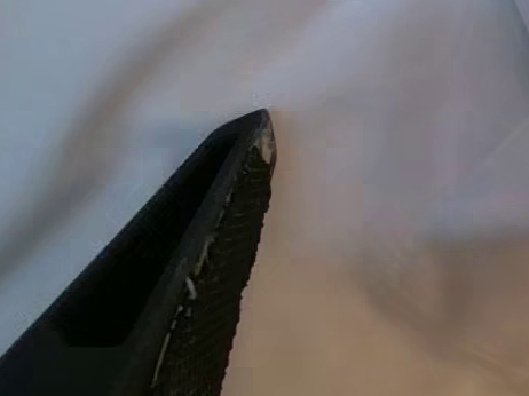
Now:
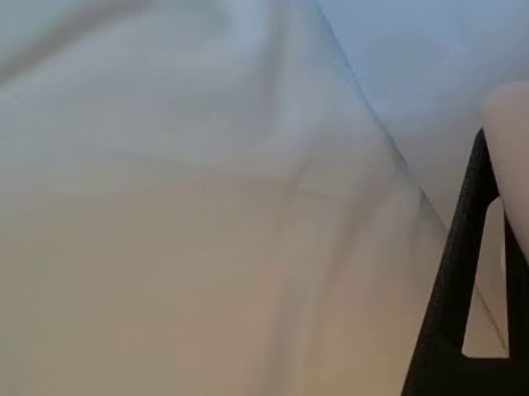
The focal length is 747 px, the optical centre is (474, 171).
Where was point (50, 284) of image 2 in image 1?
out of view
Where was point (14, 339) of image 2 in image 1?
out of view
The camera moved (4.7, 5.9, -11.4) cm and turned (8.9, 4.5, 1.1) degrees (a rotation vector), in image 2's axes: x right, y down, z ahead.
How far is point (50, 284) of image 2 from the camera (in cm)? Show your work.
Same point in image 1: out of view, so can't triangulate
Estimated depth ≈ 18.8 cm
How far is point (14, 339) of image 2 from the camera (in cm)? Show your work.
Same point in image 1: out of view, so can't triangulate
Estimated depth ≈ 18.1 cm
